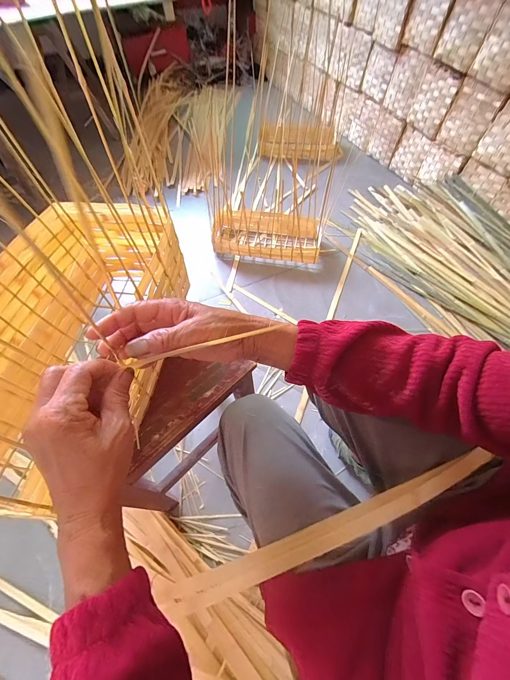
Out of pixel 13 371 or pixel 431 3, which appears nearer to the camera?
pixel 13 371

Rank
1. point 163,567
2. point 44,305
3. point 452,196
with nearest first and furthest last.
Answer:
point 44,305 < point 163,567 < point 452,196

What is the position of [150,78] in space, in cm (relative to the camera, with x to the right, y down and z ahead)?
(-76.2, -191.5, 203.5)

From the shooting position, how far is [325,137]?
5.412ft

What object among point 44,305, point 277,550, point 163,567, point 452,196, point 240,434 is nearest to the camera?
point 277,550

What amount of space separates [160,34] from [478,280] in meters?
2.576

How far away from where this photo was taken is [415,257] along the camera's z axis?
1097 mm

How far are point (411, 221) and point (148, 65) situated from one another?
2209 mm

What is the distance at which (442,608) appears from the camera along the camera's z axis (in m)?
0.216

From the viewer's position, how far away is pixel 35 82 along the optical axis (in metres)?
1.313

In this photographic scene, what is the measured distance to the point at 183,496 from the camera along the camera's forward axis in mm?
705

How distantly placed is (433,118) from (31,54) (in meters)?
1.780

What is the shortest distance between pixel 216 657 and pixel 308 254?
1115 mm

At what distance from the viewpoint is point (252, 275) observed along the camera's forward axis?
3.658ft

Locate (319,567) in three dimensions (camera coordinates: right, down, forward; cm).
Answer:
(6.7, 23.8, 29.1)

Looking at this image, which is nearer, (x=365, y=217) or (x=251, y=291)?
(x=251, y=291)

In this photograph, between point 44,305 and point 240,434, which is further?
point 44,305

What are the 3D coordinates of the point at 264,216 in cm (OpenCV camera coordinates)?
(4.1, -52.8, 118.9)

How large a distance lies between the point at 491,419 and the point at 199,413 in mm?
360

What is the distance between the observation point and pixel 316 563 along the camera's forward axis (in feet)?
0.963

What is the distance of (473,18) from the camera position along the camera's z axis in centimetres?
97.3

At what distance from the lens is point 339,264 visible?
1.126 m

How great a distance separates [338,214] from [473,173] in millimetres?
533
